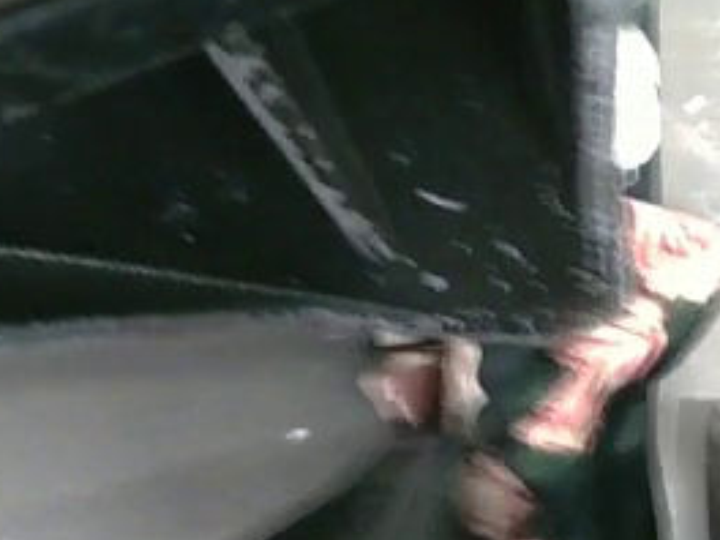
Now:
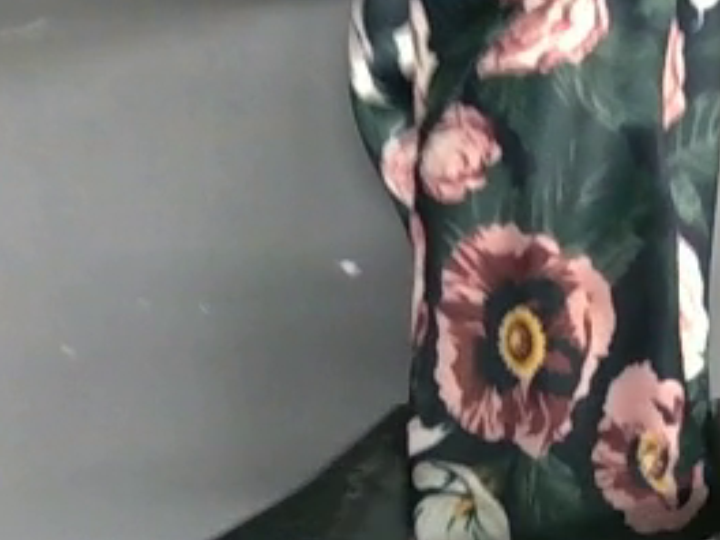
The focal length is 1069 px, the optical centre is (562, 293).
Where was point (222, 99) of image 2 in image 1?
hidden
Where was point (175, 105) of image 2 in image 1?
hidden
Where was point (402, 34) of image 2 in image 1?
moved
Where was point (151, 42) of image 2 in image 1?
hidden
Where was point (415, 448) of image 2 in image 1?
moved
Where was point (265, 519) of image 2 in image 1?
on the gripper
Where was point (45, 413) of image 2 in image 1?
out of view
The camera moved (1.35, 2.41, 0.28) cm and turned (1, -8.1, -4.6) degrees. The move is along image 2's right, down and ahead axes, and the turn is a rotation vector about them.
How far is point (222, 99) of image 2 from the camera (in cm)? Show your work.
Match in image 1: hidden, so can't triangulate
Estimated depth ≈ 14.7 cm
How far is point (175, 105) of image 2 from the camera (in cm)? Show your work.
Match in image 1: hidden, so can't triangulate
Estimated depth ≈ 14.7 cm
